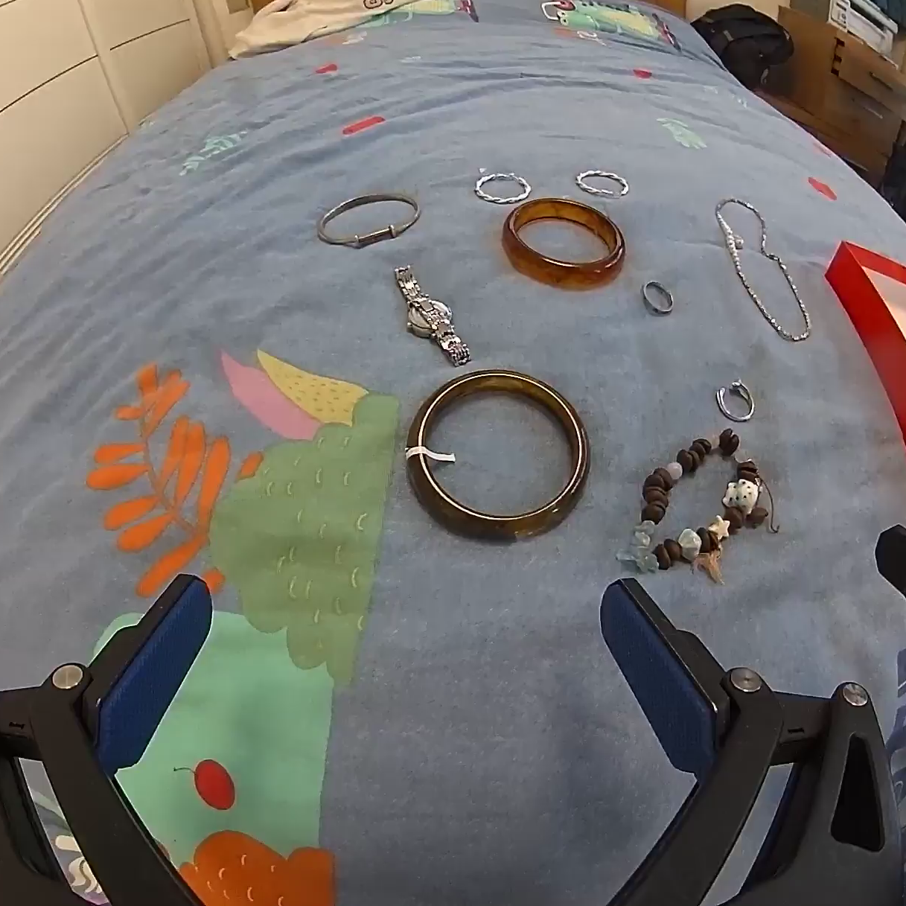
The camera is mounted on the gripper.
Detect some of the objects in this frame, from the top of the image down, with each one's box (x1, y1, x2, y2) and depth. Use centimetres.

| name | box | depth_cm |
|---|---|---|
| amber bangle | [502, 198, 625, 290] | 23.4 |
| amber bangle | [406, 370, 590, 541] | 17.4 |
| brown beaded bracelet | [616, 429, 779, 584] | 15.6 |

